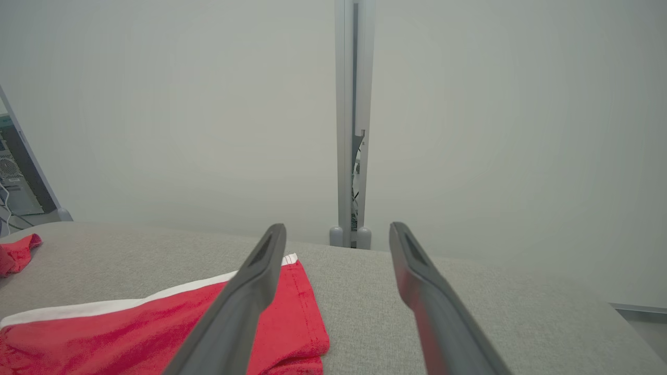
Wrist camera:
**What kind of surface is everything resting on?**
It's a flat grey surface with a speckled, fabric-like texture.

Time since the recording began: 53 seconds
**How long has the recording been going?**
53 seconds

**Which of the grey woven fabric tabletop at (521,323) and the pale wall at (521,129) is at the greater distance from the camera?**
the pale wall

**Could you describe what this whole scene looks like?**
Two dark gripper fingers reach over a grey, textured surface, with a piece of red fabric edged in white lying at the lower left and another bit of red at the far left. Behind the surface stand plain pale panels with upright metal posts between them. Some equipment and cables show past the panels at the left edge.

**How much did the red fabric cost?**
The photo can't tell me that.

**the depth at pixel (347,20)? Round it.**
about 49 cm

